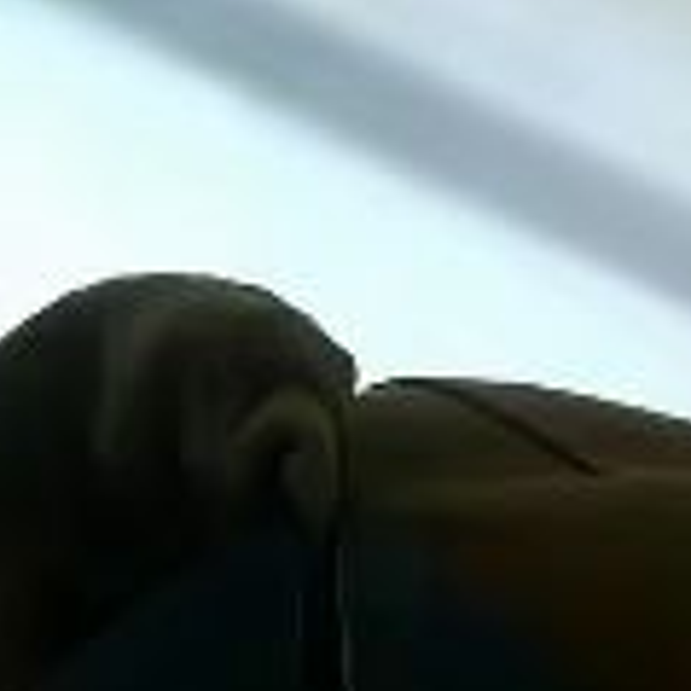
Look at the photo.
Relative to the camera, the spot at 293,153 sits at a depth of 307 millimeters.
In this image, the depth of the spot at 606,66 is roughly 336 millimeters.
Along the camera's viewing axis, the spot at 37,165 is 289 millimeters out.
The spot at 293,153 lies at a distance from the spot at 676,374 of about 98 millimeters.
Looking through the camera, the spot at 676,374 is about 315 millimeters away.
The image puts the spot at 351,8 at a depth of 322 millimeters.
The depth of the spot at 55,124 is 293 millimeters.
